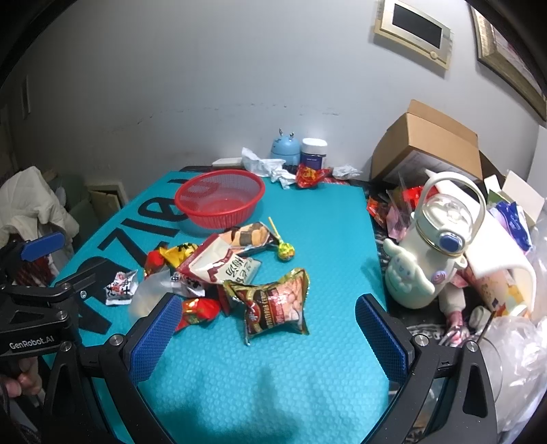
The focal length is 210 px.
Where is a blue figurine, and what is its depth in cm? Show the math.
Pixel: (285, 147)
Opposite edges: (272, 143), (300, 152)
Span in pixels = sqrt((300 - 272)**2 + (152 - 143)**2) = 29 px
Actual span ~ 7.7 cm
Depth = focal length * actual span / span in pixels = 210 * 7.7 / 29 = 55.8 cm
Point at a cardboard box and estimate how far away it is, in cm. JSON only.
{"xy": [424, 137], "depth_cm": 30.4}
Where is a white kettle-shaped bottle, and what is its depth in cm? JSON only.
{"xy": [428, 256], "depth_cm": 19.3}
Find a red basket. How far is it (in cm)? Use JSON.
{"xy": [223, 198], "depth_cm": 47.3}
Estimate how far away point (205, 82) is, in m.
0.50
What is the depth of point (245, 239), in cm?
33.8
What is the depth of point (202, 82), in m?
0.50
